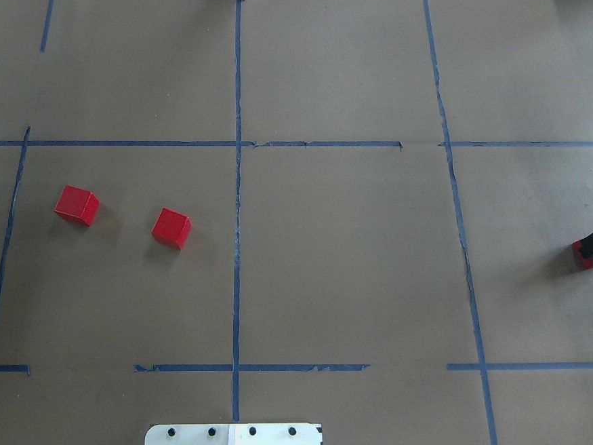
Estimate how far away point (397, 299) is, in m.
0.797
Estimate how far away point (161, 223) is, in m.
0.790
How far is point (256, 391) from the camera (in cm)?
74.4
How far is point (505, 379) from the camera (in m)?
0.755
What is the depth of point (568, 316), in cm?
79.0
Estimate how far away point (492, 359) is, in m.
0.763
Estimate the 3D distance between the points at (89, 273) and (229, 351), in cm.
27.4
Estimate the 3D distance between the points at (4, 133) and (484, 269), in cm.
90.8
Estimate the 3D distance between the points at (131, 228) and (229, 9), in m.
0.516
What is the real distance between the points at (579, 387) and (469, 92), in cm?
55.0
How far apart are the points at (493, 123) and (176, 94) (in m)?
0.621
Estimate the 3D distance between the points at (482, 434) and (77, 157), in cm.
82.3
